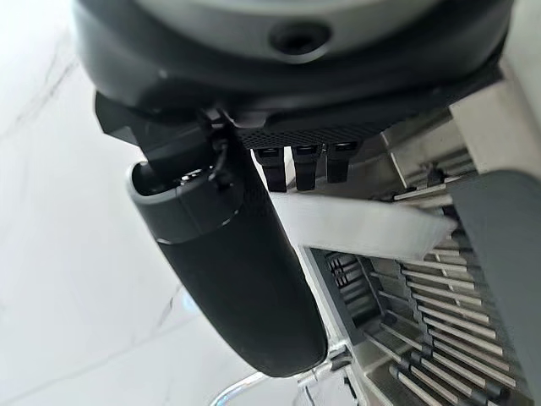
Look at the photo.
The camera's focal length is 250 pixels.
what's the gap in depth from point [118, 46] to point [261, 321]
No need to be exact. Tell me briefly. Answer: by 3 centimeters
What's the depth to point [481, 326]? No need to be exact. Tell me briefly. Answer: Point [481, 326] sits about 21 centimeters away.
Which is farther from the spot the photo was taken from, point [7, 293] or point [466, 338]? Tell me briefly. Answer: Point [7, 293] is further.
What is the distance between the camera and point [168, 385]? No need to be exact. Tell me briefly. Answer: Roughly 48 centimeters from the viewpoint.
